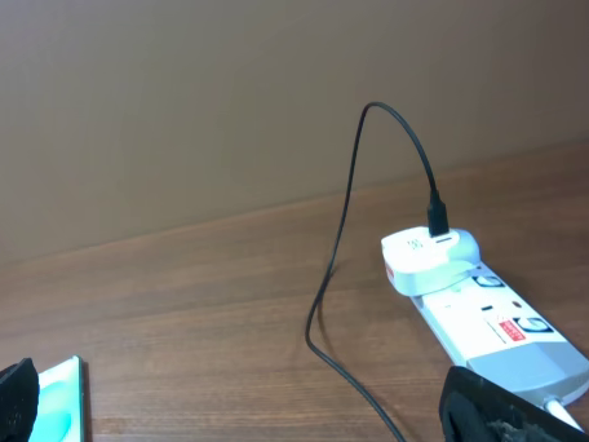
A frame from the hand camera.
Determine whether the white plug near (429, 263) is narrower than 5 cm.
nope
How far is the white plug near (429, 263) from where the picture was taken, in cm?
31.7 cm
